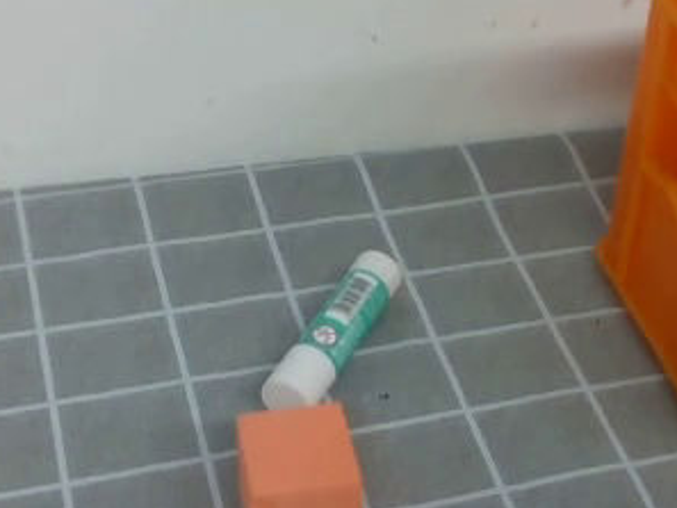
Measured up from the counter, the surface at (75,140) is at 1.6 cm.
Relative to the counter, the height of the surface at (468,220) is 0.0 cm.
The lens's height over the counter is 37.1 cm.
